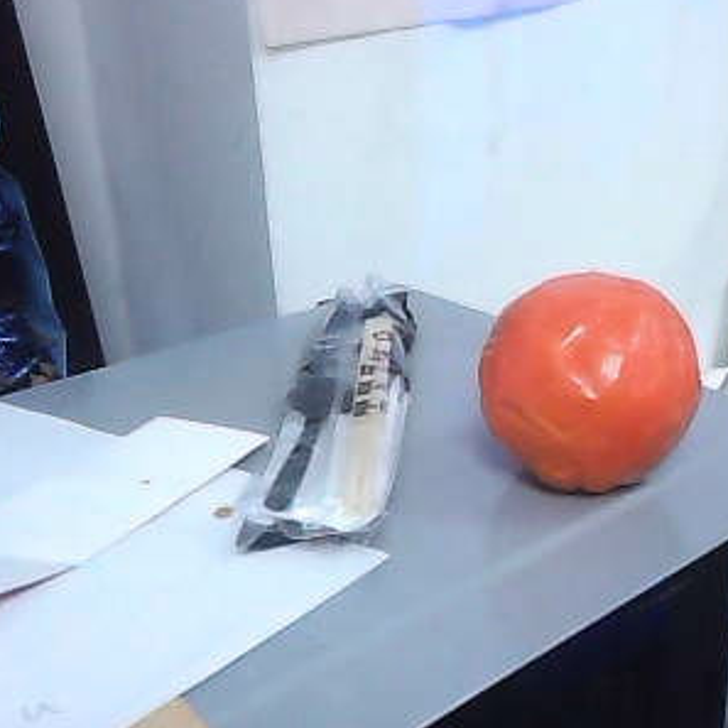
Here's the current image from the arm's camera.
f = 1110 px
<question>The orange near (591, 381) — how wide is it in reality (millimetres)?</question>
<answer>I'd put it at 73mm.</answer>
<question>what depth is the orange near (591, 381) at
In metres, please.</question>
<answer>Roughly 0.351m.</answer>
